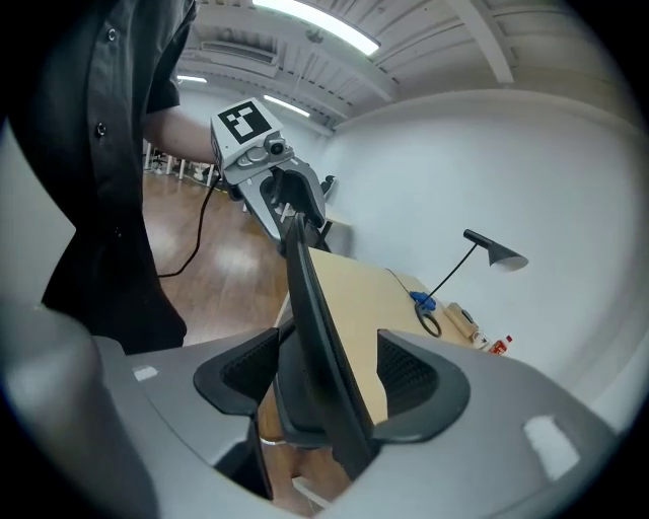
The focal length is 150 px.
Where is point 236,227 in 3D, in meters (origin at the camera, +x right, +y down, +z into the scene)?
(-1.328, -0.404, 2.037)

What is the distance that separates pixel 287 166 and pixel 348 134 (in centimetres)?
400.2

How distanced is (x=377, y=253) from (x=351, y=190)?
4.430 feet

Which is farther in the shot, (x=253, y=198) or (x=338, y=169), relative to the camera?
(x=338, y=169)

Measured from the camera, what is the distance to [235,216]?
7.548 feet

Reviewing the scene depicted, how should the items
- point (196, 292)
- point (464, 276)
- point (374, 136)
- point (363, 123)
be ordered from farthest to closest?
point (363, 123), point (374, 136), point (196, 292), point (464, 276)

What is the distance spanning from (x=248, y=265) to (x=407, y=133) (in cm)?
251.2

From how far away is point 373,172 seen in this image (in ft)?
6.609

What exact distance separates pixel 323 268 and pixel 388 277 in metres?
0.476

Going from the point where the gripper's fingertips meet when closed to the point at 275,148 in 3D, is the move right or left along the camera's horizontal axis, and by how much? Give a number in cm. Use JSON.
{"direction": "left", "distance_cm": 6.1}

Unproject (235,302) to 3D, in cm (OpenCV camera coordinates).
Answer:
(-74.8, 38.9, 111.3)

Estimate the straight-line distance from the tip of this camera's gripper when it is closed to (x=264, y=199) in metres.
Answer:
0.160

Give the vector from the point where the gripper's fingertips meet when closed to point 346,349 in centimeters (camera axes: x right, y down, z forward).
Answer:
(5.5, 18.7, 24.5)

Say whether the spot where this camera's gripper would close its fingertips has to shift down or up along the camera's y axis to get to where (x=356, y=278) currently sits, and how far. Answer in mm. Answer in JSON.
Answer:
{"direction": "down", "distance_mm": 55}

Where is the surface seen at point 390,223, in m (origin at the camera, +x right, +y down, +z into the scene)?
(0.702, -0.349, 1.603)

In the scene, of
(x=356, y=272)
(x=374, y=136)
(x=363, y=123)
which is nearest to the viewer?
(x=356, y=272)

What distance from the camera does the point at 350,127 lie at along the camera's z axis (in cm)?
307.2

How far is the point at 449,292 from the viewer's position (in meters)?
0.937

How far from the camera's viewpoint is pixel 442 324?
2.220 ft

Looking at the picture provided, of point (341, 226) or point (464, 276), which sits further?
point (341, 226)

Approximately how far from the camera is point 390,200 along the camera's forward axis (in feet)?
5.410

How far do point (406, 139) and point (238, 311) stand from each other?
2.583 m

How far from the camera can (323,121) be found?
4.314 meters

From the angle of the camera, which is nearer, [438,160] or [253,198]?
[253,198]

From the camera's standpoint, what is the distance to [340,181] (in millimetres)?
2895

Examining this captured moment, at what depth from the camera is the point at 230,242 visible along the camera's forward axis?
5.558 ft

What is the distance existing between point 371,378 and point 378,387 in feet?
0.092
